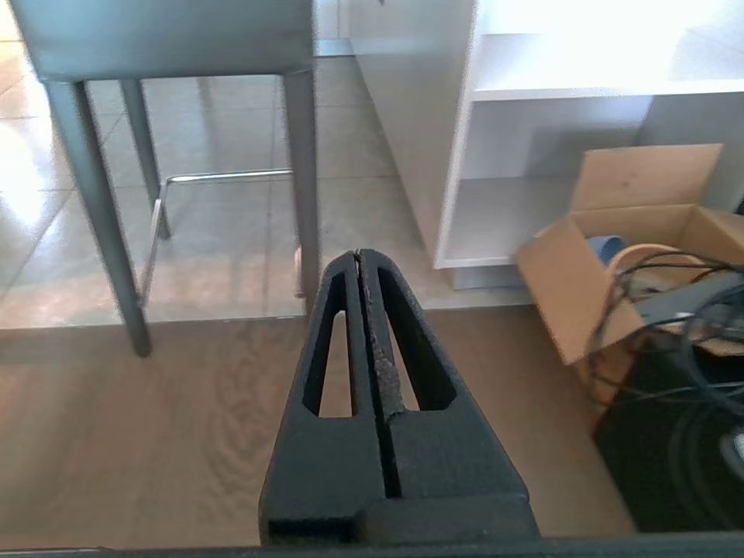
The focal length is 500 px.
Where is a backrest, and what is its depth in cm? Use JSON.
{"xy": [97, 39], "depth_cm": 63.6}
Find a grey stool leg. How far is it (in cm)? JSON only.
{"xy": [66, 94], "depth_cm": 68.5}
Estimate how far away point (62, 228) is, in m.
1.346
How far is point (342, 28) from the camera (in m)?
2.387
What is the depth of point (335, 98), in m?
2.027
